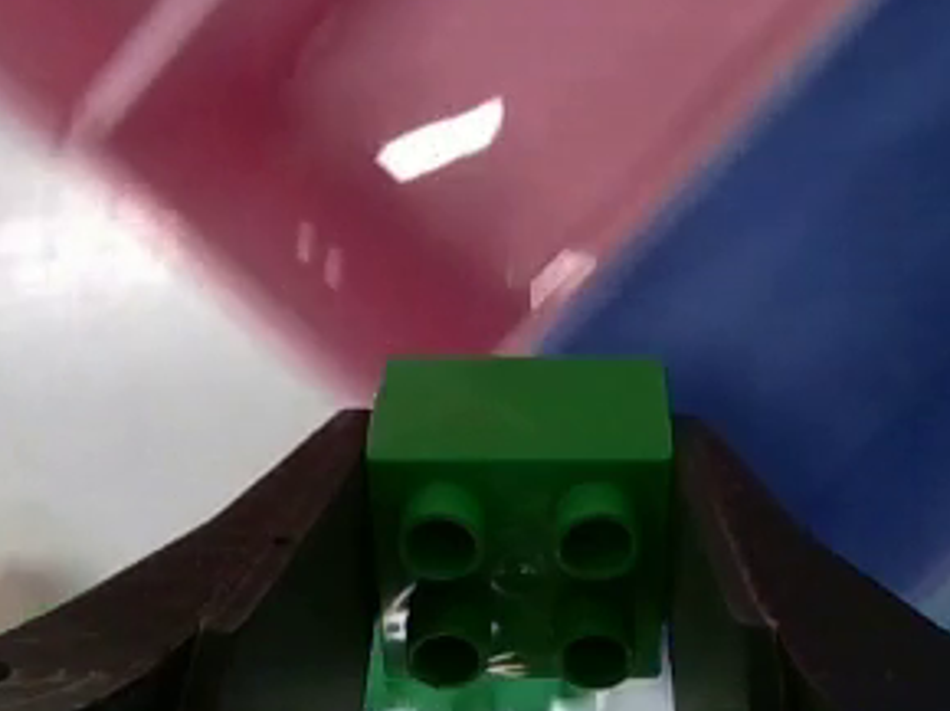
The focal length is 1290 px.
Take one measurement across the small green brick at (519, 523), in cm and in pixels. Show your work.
Physical size ≈ 3.3 cm
Opposite edges: (519, 358), (519, 663)
Apparent size = 663 - 358 = 305 px
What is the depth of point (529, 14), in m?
0.262
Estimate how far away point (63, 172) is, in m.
0.274
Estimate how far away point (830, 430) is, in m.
0.272
